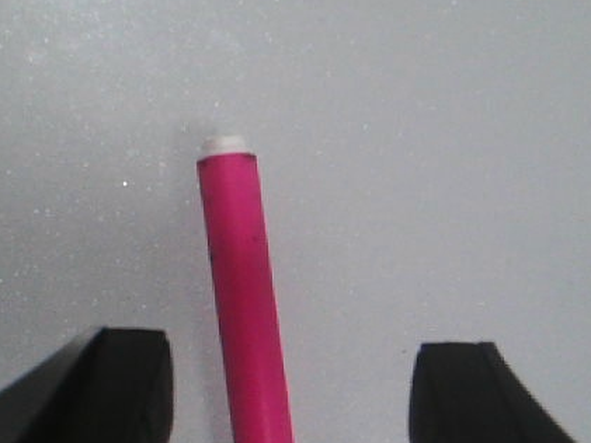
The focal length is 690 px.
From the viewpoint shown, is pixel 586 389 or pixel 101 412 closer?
pixel 101 412

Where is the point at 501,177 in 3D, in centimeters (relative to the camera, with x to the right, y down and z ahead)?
(6.1, -1.3, 20.3)

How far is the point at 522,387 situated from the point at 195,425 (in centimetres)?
10.6

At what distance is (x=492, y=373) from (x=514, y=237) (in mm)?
107

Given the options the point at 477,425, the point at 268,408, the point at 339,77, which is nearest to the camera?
the point at 477,425

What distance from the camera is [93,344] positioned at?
10.7 cm

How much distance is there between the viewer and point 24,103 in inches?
7.21

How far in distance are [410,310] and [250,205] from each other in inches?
2.21

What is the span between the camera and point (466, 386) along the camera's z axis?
9.9 cm

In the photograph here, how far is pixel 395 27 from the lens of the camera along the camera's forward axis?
7.97 inches

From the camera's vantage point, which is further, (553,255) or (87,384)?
(553,255)

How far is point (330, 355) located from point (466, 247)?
51 millimetres

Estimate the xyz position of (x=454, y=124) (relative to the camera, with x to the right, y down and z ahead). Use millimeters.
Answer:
(47, -29, 202)

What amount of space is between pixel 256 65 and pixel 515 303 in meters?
0.102

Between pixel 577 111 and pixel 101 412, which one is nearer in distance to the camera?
pixel 101 412

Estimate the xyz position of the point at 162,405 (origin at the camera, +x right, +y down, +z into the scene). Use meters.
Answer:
(-0.020, 0.028, 0.106)

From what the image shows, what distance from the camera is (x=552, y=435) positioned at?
3.47 inches

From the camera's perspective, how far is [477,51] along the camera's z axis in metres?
0.206

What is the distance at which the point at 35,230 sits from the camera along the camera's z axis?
180mm

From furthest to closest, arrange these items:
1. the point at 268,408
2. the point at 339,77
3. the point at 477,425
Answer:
the point at 339,77 → the point at 268,408 → the point at 477,425

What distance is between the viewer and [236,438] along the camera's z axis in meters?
0.175

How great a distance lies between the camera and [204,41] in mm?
193

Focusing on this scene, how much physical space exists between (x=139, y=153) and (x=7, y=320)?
0.178 ft
